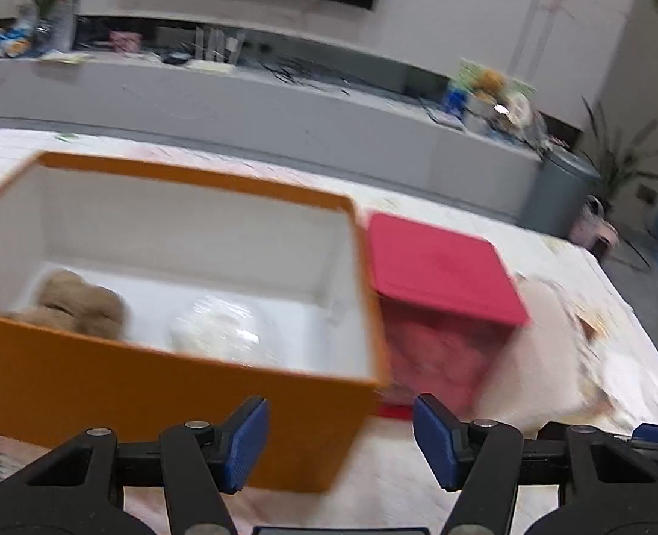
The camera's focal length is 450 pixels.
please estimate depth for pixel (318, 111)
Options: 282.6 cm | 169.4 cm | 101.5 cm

169.4 cm

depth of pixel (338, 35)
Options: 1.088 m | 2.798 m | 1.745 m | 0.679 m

1.745 m

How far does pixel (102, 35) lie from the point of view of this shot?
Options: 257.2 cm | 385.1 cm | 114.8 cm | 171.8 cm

171.8 cm

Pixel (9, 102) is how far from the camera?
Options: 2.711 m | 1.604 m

1.604 m

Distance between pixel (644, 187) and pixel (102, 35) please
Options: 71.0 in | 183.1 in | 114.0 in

114.0 in

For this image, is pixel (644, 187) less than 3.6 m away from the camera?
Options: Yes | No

Yes

